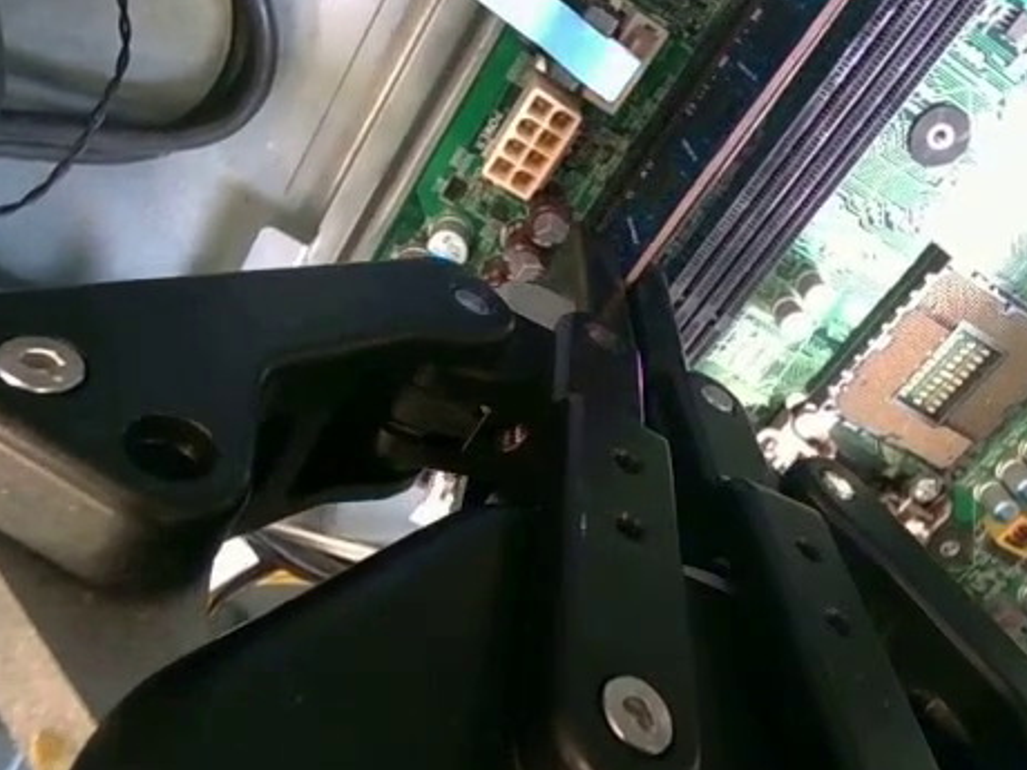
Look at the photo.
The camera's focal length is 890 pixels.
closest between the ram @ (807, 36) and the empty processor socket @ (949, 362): the ram
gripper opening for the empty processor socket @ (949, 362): 3.9 centimetres
